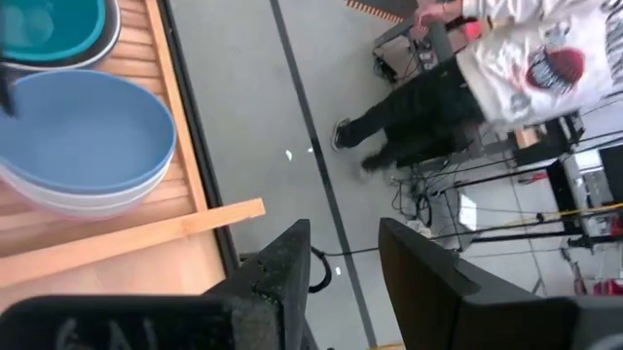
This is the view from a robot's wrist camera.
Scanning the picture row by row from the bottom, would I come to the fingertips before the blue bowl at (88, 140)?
yes
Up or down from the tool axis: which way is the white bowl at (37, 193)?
down
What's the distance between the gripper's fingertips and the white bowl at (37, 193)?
about 294 millimetres
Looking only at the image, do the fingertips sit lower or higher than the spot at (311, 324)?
higher
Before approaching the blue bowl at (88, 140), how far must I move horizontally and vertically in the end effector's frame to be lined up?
249 millimetres left, then 23 millimetres down
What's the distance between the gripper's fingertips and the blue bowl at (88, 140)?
about 337 millimetres
